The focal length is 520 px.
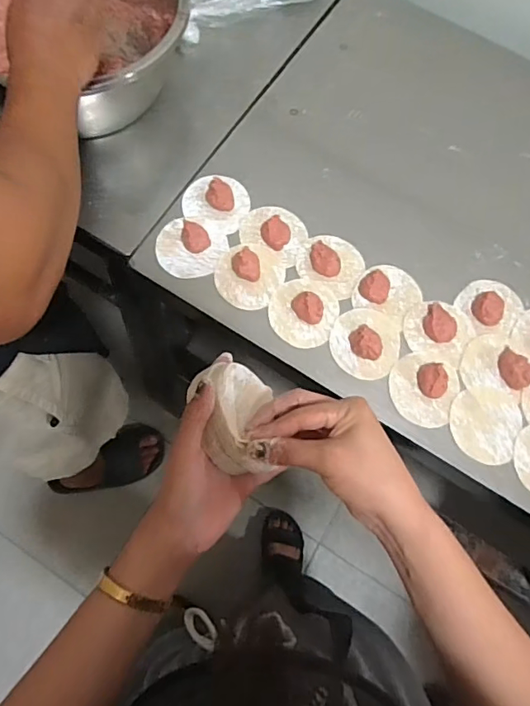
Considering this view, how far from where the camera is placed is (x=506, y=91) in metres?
0.733

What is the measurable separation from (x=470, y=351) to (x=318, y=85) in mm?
412

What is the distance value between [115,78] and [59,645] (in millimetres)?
579

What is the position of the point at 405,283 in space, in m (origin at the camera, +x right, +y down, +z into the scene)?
(0.167, -0.085, 0.636)

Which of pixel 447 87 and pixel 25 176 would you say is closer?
pixel 25 176

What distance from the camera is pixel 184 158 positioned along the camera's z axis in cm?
70.0

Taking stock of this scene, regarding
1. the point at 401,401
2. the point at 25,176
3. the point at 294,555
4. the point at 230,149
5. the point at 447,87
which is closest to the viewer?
the point at 25,176

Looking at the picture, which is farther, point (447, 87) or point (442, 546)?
point (447, 87)

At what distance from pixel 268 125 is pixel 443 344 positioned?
0.362 m

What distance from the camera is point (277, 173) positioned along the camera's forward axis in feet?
2.248

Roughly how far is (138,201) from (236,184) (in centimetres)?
12.8

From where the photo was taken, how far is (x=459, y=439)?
0.582 meters

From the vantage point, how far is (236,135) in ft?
2.203

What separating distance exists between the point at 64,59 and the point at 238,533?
1095 mm

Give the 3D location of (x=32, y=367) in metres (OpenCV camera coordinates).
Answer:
(-0.272, 0.015, 0.581)

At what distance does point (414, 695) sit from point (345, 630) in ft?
0.380

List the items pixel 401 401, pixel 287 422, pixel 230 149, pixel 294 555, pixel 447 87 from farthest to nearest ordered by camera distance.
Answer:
pixel 294 555 > pixel 447 87 > pixel 230 149 > pixel 401 401 > pixel 287 422

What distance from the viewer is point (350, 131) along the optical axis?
715 millimetres

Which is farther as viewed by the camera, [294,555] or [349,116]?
[294,555]

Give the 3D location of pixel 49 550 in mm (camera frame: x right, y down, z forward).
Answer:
(-533, 482, 1240)

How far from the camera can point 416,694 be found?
47.0cm

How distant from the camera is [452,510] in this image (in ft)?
3.171

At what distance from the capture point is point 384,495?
346 mm
